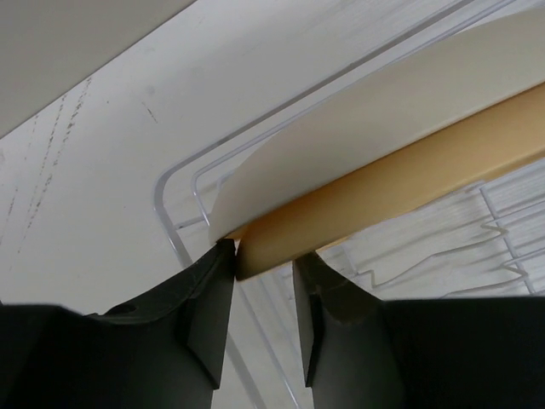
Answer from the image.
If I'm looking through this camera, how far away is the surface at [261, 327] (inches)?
12.5 inches
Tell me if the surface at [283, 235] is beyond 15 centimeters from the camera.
no
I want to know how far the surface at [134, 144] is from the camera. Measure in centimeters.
32.8 centimeters
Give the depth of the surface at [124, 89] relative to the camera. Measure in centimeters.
32.3 centimeters
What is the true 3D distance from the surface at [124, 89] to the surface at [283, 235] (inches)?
11.5 inches
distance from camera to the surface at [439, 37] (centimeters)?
25.4 centimeters
